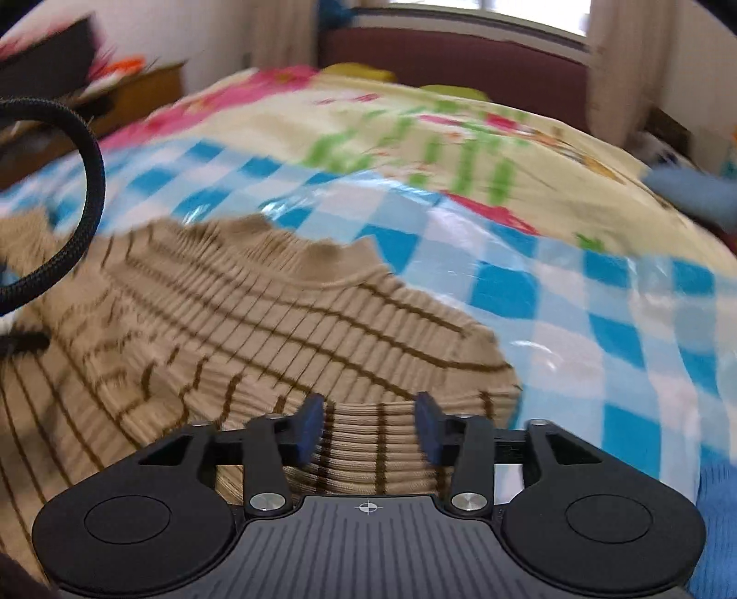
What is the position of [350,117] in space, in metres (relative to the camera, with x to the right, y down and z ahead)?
(-0.034, -0.339, 0.511)

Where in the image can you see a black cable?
[94,184]

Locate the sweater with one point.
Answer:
(286, 332)

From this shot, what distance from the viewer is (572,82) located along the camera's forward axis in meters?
1.192

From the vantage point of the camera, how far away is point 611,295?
0.895 ft

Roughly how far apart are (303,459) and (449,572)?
0.184 feet

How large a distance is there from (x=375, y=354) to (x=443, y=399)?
0.050 meters

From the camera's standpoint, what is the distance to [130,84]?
858mm

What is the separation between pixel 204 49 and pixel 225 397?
2.312 meters

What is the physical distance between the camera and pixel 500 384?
18.6 cm

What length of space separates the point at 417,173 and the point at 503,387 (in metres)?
0.314

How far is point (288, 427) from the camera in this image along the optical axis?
9.3 cm

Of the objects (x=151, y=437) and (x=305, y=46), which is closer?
(x=151, y=437)

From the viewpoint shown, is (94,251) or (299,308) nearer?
(299,308)

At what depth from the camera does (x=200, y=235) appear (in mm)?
282

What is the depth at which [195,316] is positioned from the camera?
0.219m

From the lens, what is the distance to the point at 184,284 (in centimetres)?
24.1

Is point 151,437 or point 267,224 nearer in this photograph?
point 151,437

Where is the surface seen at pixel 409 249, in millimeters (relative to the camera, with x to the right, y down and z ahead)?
(32, -57, 281)
